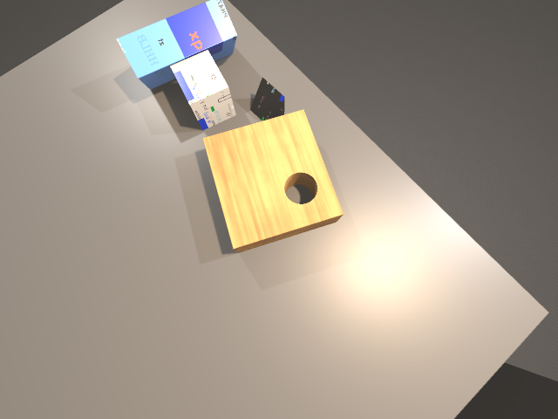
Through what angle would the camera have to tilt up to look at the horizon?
about 76°
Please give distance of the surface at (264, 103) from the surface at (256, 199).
about 149 mm
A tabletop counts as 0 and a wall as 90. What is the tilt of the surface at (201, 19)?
about 30°
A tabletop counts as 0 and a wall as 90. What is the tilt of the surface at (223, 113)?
about 90°
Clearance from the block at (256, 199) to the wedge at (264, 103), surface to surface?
about 12 mm
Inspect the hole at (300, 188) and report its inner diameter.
about 40 mm
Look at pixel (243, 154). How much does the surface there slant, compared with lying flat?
about 0°
